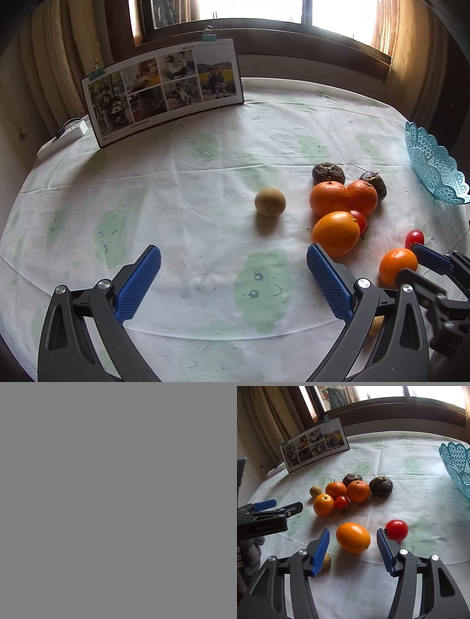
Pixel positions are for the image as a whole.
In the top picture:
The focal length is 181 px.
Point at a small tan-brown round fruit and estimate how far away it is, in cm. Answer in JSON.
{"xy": [270, 202], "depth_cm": 15.5}
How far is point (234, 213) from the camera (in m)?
0.171
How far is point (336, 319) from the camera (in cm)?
10.1
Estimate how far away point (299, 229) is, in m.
0.157
